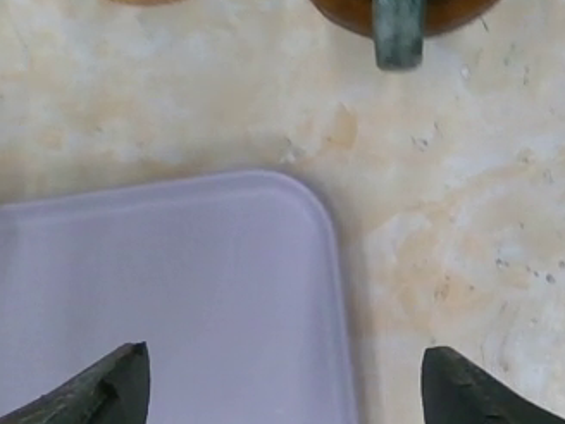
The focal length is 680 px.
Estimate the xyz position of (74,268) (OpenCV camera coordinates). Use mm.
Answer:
(-94, 26, 310)

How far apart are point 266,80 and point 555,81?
0.12 meters

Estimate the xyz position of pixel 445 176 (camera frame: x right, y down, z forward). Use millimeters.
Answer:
(69, -15, 286)

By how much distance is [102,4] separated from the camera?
0.33 metres

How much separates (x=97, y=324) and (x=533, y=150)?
0.670ft

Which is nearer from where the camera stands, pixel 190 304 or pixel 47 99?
pixel 190 304

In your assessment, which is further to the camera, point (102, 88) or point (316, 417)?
point (102, 88)

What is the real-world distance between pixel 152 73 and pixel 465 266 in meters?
0.17

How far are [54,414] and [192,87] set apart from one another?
0.751ft

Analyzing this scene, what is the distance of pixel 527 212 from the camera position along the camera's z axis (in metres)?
0.28

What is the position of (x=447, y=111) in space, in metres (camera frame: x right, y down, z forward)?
(0.070, -0.042, 0.290)

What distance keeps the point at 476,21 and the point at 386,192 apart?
0.08m

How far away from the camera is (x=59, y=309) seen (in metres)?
0.31

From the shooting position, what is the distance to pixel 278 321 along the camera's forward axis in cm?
28.9

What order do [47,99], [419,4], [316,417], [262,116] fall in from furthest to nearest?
[47,99] > [262,116] > [316,417] > [419,4]

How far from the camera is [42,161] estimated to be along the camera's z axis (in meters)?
0.32

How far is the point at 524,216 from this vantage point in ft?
0.91

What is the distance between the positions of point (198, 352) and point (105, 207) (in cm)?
7.9

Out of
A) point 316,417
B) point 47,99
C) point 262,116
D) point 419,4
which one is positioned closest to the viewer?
point 419,4

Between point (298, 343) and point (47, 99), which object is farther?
point (47, 99)

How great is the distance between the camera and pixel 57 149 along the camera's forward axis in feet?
1.05

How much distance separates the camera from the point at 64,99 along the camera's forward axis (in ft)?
1.06

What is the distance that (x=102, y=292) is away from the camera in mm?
305
